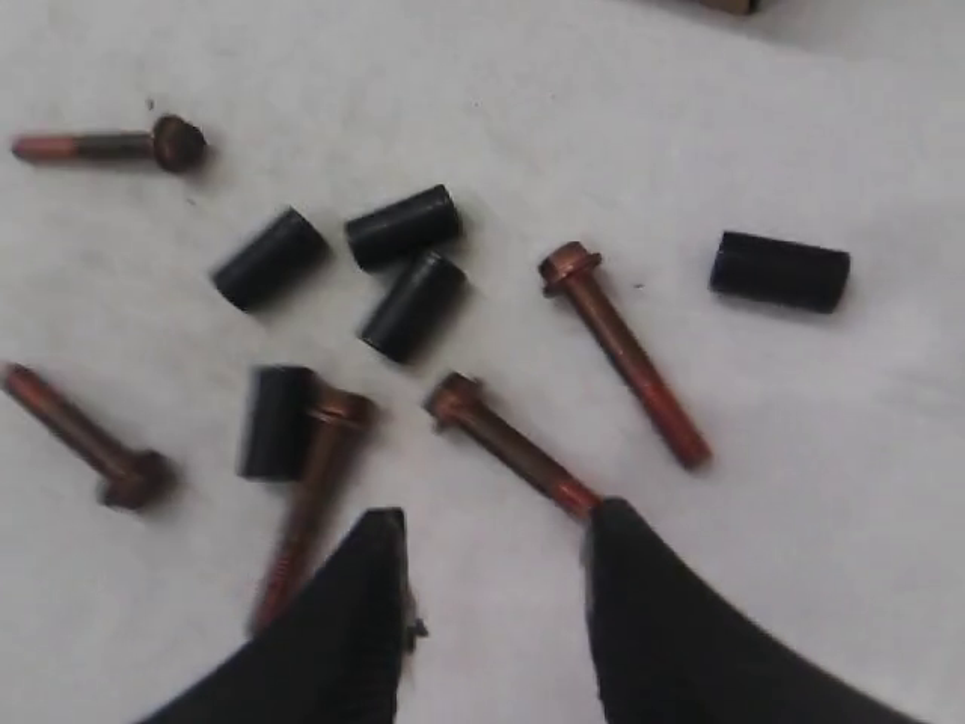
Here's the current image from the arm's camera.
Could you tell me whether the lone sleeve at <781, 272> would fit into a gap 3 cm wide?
yep

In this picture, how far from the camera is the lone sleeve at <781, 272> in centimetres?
around 19.3 cm

